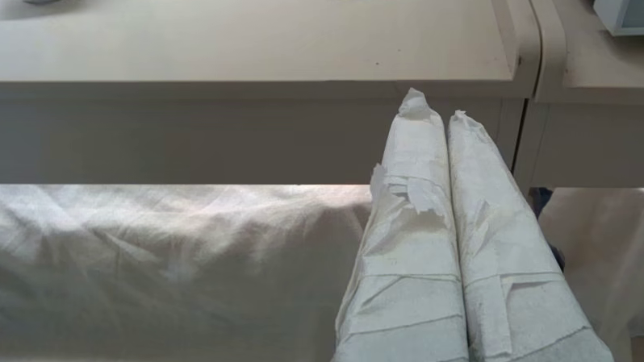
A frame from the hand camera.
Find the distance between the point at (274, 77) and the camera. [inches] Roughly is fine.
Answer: Around 13 in.
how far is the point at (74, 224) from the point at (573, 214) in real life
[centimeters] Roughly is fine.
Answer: Around 63 cm.
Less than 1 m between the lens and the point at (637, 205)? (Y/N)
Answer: Y.
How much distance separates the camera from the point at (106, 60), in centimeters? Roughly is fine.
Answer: Around 36 cm.
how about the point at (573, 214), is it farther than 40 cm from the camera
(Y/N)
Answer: Y.
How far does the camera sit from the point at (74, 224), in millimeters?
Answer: Around 704 mm.
